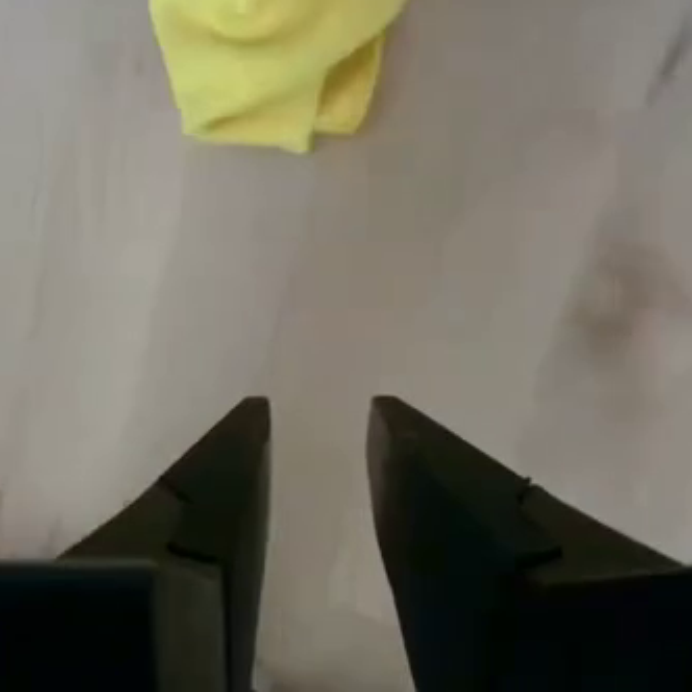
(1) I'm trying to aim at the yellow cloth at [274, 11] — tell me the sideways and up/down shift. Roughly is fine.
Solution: left by 0 inches; up by 3 inches
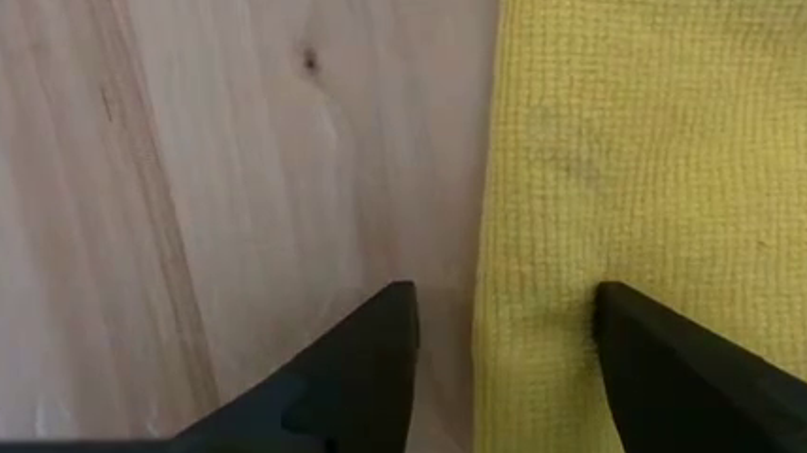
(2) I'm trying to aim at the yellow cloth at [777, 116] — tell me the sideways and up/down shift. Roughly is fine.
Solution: right by 2 inches; up by 1 inch
